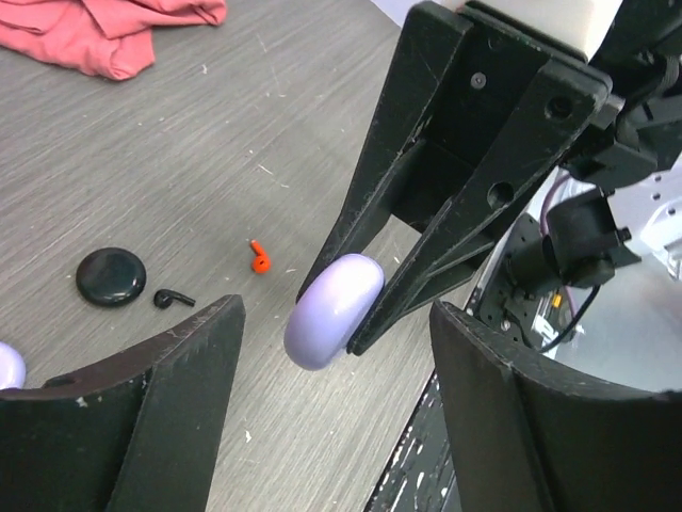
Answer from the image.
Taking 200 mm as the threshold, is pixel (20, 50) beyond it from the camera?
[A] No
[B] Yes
B
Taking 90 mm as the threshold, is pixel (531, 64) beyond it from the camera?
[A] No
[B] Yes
B
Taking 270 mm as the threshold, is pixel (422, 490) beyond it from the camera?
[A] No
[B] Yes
B
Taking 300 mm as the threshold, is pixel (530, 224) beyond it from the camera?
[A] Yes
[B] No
A
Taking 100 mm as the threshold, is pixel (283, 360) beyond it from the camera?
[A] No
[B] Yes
B
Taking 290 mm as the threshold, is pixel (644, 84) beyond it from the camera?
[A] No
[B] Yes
A
